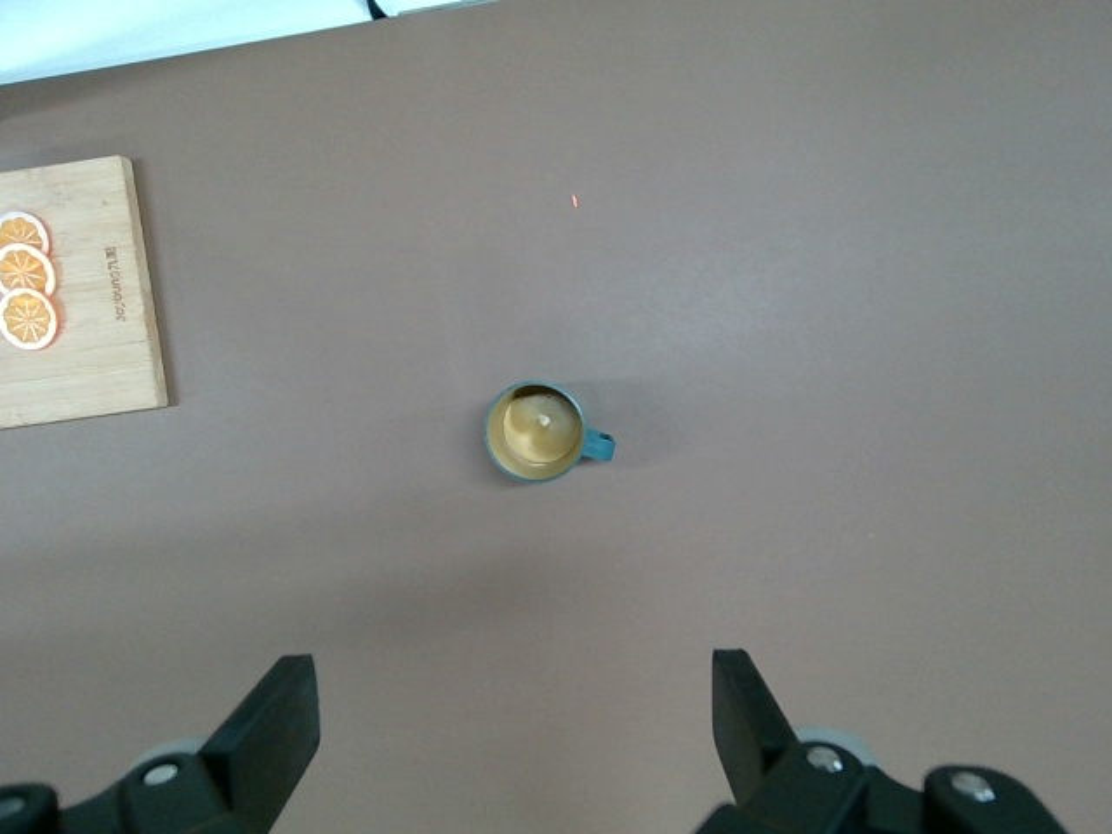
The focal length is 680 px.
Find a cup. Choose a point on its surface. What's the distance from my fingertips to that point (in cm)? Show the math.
Where the fingertips would meet: pixel (516, 664), depth ≈ 16.4 cm
Cup: pixel (541, 431), depth ≈ 62.1 cm
Forward = object depth - fingertip depth = 62.1 - 16.4 = 45.7 cm
Right of the fingertips ≈ -0.7 cm
Down from the fingertips ≈ -4.9 cm
Total distance = sqrt(forward^2 + right^2 + down^2) = sqrt(45.7^2 + (-0.7)^2 + (-4.9)^2) = 46.0 cm
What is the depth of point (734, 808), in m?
0.086
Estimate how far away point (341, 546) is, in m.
0.641
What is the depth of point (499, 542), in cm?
63.4
